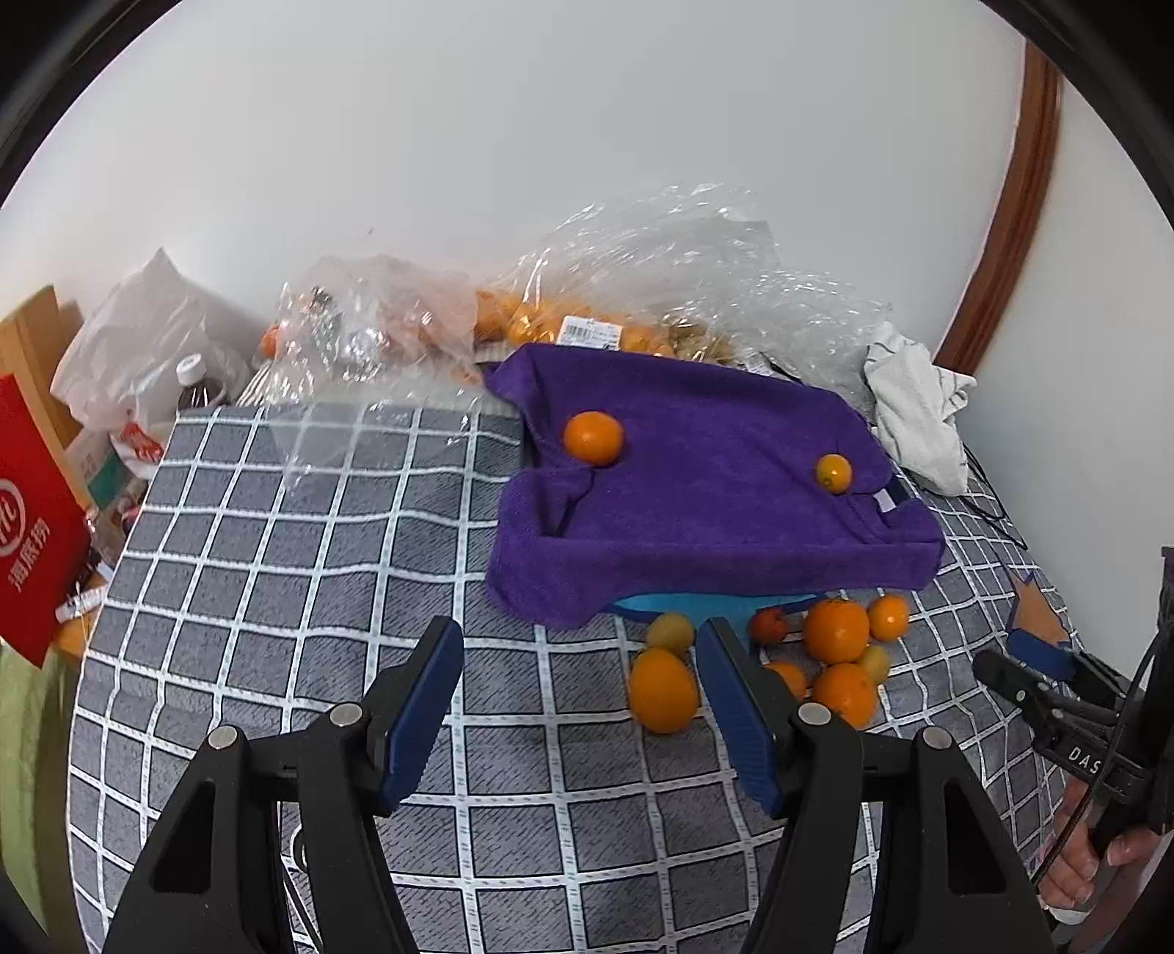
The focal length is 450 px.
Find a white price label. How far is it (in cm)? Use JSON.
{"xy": [585, 332], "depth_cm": 40.7}
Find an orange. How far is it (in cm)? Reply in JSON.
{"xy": [662, 687], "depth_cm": 19.1}
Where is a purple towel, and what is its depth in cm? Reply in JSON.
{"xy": [711, 498], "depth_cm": 31.1}
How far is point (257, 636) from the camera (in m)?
0.18
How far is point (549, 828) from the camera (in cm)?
15.6
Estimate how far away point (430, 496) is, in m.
0.26
